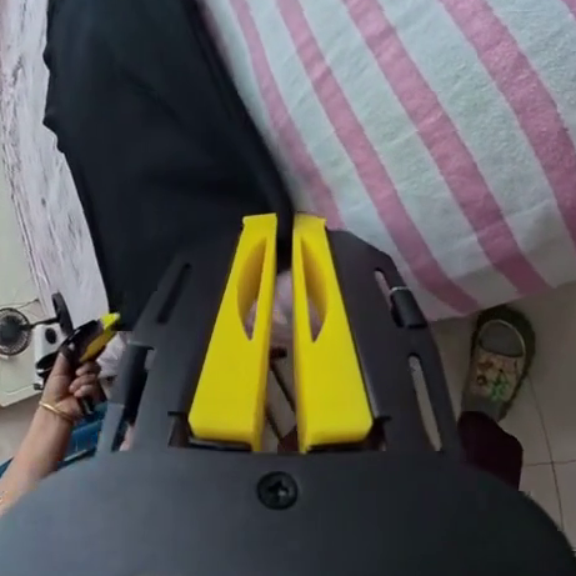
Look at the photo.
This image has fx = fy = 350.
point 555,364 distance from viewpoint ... 68.6 centimeters
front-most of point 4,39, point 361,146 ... point 361,146
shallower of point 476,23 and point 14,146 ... point 476,23
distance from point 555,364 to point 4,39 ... 255.9 centimeters
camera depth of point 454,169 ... 12.7 centimeters
